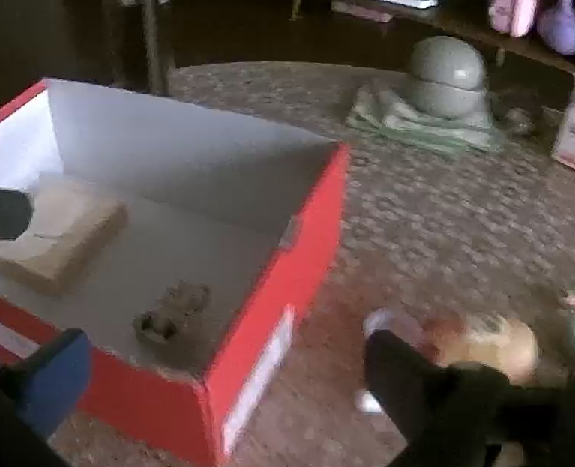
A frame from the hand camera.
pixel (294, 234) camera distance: 317mm
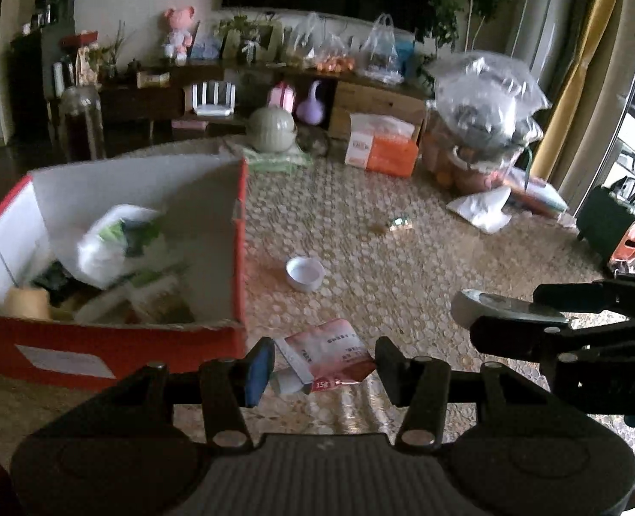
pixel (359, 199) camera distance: 499mm
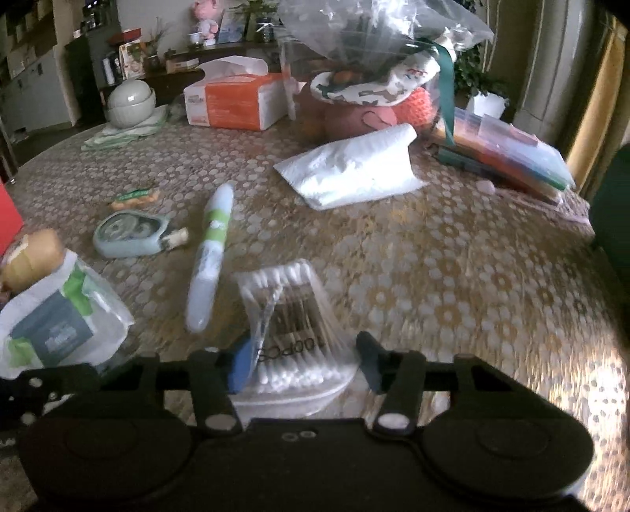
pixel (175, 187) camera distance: 278mm
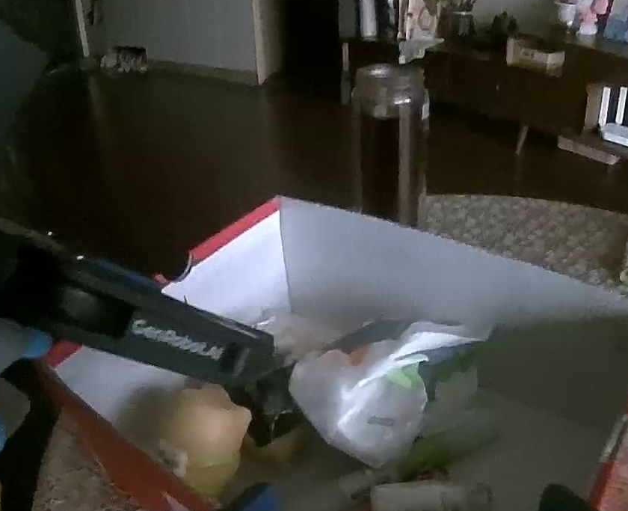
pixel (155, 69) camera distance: 3929mm
